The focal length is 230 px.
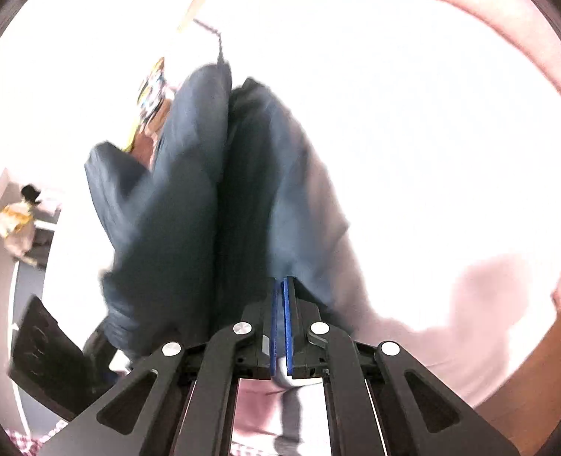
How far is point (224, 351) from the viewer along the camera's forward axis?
6.5 centimetres

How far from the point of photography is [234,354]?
0.213 feet

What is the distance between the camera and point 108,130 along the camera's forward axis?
4.769ft

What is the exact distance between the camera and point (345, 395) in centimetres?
4.7

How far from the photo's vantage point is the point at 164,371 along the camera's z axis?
53 mm

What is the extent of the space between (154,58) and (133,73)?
0.20 m

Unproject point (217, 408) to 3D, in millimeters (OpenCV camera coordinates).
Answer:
(-16, 45, 43)

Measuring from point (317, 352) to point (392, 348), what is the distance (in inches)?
1.03

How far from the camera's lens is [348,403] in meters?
0.04

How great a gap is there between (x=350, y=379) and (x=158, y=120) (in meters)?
1.49

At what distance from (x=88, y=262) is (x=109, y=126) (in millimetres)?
1179

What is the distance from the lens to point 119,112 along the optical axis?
1.37 meters

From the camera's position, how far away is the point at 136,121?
47.81 inches

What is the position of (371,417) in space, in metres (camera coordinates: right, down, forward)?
(0.022, 0.047, 0.039)

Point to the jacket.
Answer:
(194, 215)
